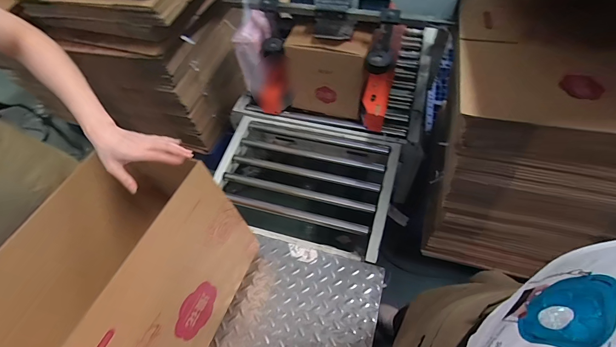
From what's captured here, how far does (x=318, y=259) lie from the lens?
918 mm

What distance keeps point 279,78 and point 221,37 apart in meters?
0.481

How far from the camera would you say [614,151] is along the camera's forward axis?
63.1 cm

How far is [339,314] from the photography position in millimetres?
831

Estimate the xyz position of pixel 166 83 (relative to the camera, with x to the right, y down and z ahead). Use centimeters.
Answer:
(-53.1, -33.7, 118.6)

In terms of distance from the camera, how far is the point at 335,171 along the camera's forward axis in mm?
1078

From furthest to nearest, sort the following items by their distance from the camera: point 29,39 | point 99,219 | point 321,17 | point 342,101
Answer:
point 342,101, point 321,17, point 99,219, point 29,39

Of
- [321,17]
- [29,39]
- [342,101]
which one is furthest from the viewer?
[342,101]

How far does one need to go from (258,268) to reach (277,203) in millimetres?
214

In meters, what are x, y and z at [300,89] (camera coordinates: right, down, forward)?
(-0.027, -0.300, 1.129)

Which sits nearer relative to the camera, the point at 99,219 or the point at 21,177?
the point at 21,177

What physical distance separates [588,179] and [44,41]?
1.149 meters

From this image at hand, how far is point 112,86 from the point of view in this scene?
130.4cm

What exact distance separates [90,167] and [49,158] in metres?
0.084

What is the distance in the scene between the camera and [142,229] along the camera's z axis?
0.833m

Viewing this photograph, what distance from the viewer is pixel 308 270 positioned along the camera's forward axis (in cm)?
90.4

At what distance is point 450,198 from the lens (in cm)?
92.6

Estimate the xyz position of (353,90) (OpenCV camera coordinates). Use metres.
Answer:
(0.162, -0.293, 1.118)

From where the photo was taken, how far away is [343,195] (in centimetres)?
102.9

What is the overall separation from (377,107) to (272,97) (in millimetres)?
393

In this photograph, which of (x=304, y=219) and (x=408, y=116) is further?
(x=408, y=116)

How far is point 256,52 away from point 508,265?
3.770 feet

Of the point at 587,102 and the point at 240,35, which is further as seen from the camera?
the point at 240,35
